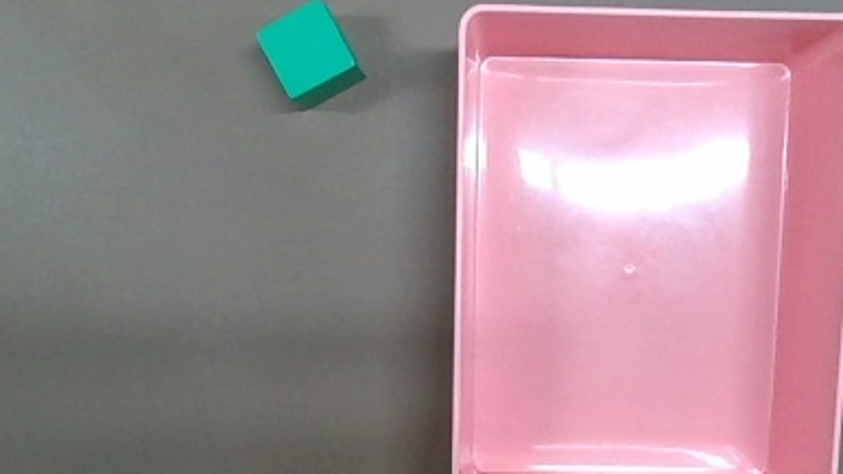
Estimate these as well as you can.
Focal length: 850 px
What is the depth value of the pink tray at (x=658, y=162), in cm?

59.9 centimetres

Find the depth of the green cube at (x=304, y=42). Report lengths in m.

0.538 metres

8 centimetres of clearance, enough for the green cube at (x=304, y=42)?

yes

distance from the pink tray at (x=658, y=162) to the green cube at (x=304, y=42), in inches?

10.0 inches

